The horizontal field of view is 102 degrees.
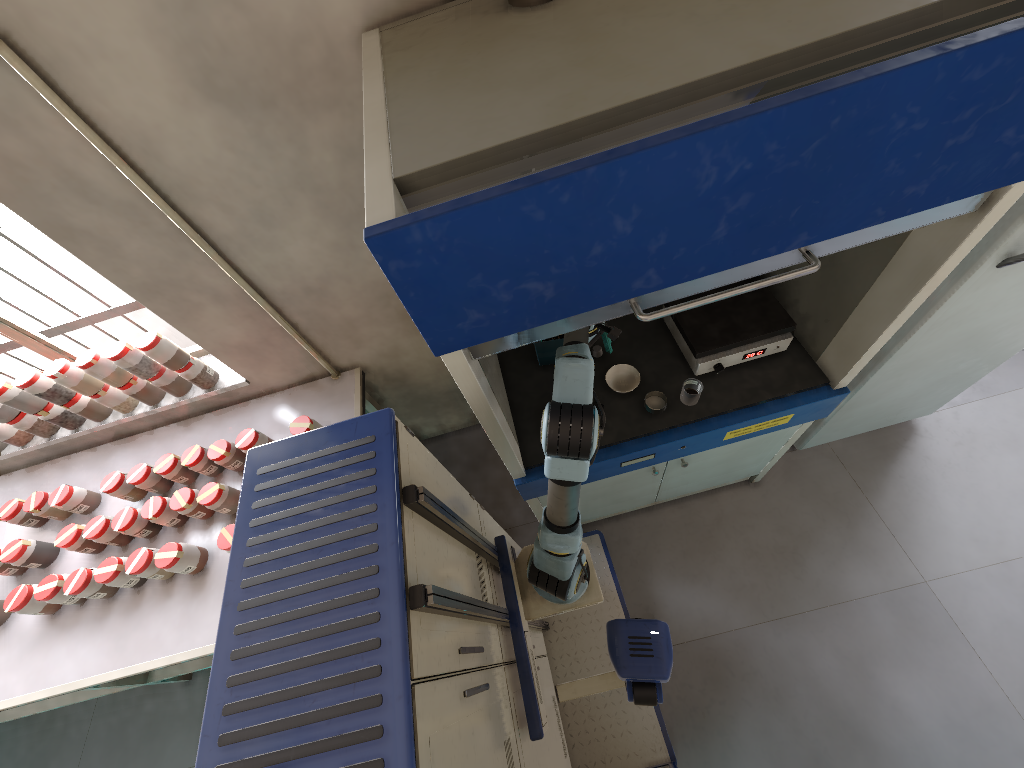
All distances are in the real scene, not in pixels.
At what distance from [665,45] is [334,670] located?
0.918 m

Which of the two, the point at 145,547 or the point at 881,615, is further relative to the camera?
the point at 881,615

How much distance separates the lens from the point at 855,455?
184.7 centimetres

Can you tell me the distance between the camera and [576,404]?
73.6 centimetres

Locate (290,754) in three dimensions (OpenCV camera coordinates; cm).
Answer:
(-24.5, 40.9, 45.8)

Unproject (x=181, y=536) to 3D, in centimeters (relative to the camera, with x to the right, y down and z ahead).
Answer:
(-115.9, 53.5, 145.3)

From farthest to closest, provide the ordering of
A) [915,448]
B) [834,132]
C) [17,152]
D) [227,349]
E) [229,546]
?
[915,448]
[227,349]
[229,546]
[17,152]
[834,132]

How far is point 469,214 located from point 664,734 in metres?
1.721

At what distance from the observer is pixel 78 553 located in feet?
4.927

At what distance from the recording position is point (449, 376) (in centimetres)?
190.5

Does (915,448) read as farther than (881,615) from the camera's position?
Yes

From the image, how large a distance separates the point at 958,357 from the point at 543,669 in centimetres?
169.8

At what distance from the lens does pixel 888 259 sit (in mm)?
895

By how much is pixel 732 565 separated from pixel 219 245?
216.1 cm

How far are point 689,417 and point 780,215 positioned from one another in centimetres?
73.3

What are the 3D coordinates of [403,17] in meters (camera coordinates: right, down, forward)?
(-0.226, -0.763, 0.863)

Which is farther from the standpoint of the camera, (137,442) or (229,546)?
(137,442)

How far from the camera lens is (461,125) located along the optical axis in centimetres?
57.0

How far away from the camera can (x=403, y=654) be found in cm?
49.0

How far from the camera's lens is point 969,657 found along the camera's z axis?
144.0 centimetres

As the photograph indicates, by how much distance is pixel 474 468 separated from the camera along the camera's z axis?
2.181 m

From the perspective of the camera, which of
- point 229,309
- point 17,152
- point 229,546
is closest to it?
point 17,152

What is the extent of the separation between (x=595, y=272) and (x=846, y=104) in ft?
1.046
